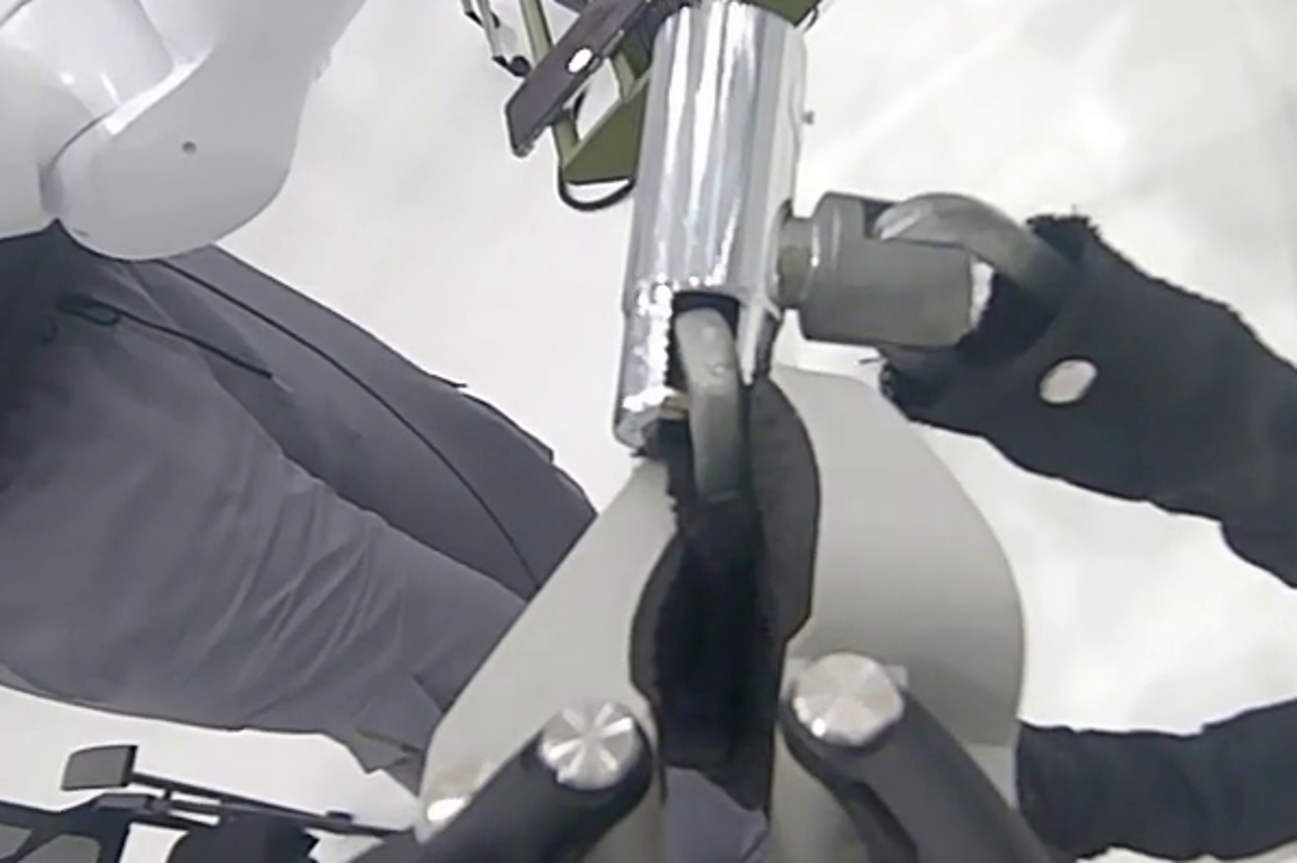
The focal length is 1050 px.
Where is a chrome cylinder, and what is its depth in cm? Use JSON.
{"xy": [718, 153], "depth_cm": 12.1}
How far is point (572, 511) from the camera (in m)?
1.099
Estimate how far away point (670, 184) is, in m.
0.122
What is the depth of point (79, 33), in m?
0.397
